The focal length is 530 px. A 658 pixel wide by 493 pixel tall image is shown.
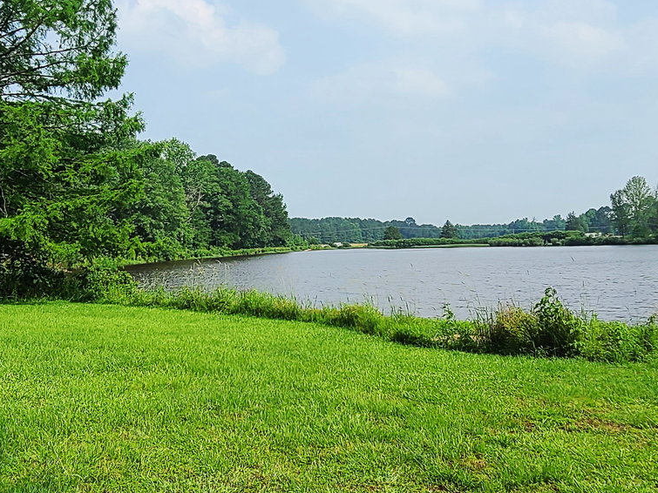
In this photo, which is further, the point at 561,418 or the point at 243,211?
the point at 243,211

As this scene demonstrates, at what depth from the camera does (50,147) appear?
43.3 ft

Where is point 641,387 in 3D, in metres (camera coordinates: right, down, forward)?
(3.36, 1.53, 6.22)

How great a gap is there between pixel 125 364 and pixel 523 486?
4.68 m

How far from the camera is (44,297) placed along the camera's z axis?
14.4 metres

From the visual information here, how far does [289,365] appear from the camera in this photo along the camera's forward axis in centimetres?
662

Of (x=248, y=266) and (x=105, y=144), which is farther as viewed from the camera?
(x=248, y=266)

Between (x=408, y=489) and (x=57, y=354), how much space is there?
5279 mm

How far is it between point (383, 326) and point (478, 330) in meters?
1.79

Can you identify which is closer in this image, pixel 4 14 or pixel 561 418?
pixel 561 418

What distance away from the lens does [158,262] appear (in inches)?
1718

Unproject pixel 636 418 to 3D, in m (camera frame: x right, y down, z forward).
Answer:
(2.68, 1.53, 5.06)

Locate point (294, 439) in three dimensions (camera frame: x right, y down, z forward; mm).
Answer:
(-327, 1479, 4090)

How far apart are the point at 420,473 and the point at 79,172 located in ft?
45.4

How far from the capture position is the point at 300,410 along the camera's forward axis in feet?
15.8

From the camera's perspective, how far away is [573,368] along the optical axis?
713 cm

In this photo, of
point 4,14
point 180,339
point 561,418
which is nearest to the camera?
point 561,418

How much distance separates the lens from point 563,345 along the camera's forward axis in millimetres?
8398

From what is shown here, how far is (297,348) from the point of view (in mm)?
7808

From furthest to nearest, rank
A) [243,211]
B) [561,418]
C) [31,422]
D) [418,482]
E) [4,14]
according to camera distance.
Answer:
1. [243,211]
2. [4,14]
3. [561,418]
4. [31,422]
5. [418,482]

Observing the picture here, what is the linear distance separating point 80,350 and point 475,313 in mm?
7551

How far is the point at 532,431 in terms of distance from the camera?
15.0ft

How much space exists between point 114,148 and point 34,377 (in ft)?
42.8
